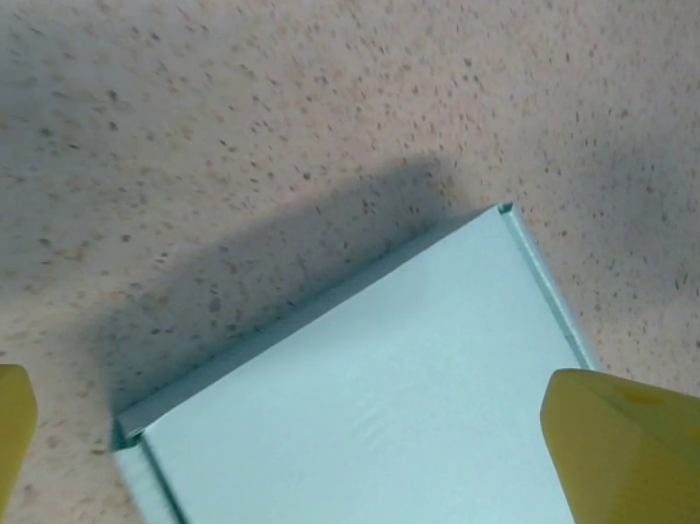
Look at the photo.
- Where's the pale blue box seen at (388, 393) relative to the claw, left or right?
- right
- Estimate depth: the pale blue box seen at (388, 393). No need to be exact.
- approx. 6 inches
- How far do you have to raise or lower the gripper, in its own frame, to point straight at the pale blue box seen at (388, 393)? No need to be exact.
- down by 2 inches
